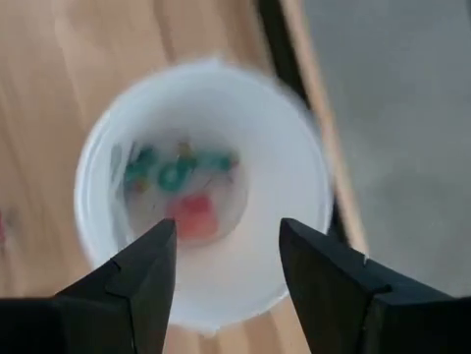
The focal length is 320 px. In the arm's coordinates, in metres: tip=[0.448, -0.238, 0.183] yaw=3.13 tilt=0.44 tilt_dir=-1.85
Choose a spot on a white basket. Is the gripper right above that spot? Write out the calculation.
White basket: pixel (201, 192)
Going straight down, the gripper lands at: (189, 211)
Gap right in the image: about 0.011 m
Gap up in the image: about 0.016 m
Image right, in the arm's axes = (cos(yaw), sin(yaw)) = (cos(3.13), sin(3.13)) = (-1.000, 0.012)
Image up, in the arm's axes = (-sin(yaw), cos(yaw)) = (-0.012, -1.000)
Move = gap right * image right + gap up * image up = 0.011 * (-1.000, 0.012) + 0.016 * (-0.012, -1.000) = (-0.011, -0.016) m
New position = tip + move = (0.448, -0.238) + (-0.011, -0.016) = (0.437, -0.254) m
Distance to move = sqrt((-0.011)^2 + (-0.016)^2) = 0.019 m
Lined up (within 0.02 m)? 0.019 < 0.02, so yes
